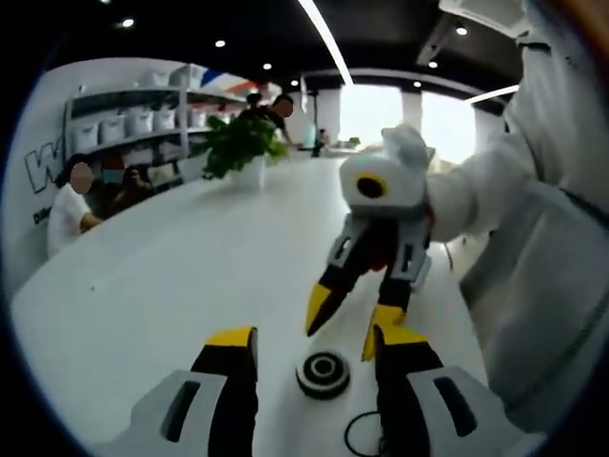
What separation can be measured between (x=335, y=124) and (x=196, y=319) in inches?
204.63

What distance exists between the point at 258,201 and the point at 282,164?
0.95 meters

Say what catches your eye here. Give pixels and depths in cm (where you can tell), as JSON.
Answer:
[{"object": "potted plant", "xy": [238, 144], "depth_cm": 60.7}, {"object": "ring", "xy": [346, 430]}, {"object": "wheel", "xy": [324, 374], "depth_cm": 12.5}]

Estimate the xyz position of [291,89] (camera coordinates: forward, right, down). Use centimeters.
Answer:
(409.7, -48.4, -356.9)

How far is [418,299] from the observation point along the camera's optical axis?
0.22 meters

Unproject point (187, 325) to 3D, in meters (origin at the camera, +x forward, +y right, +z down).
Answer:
(0.183, -0.140, 0.104)

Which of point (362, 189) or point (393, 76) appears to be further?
point (393, 76)

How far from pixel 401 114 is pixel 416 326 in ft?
16.91

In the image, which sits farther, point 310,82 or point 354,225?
point 310,82

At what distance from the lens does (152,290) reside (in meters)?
0.23

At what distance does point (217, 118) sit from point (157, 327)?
710 mm

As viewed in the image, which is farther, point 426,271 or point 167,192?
point 167,192

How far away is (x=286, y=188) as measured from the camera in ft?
2.38

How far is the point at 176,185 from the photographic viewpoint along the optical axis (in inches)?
78.67

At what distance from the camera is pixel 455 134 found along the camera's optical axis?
353.3 cm

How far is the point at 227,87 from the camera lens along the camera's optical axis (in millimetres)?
2709

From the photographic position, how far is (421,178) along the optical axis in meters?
0.15

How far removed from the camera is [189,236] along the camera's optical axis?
1.276 ft
